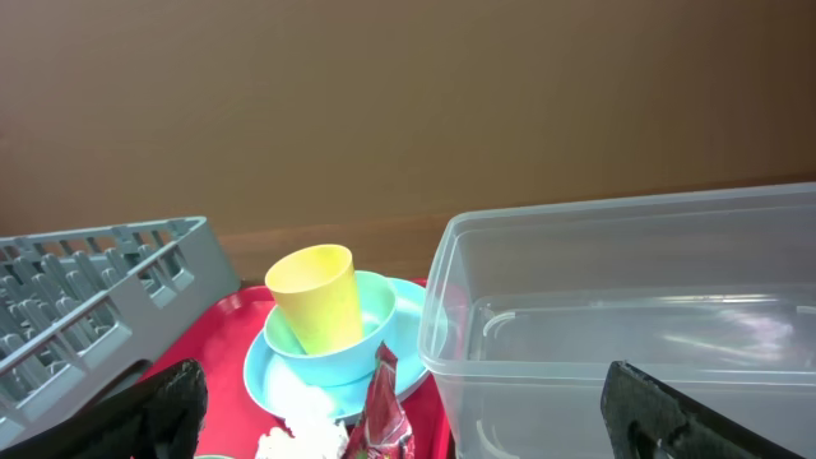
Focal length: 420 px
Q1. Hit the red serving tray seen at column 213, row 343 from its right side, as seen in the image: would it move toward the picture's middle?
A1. no

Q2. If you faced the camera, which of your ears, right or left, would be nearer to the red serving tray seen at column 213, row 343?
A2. right

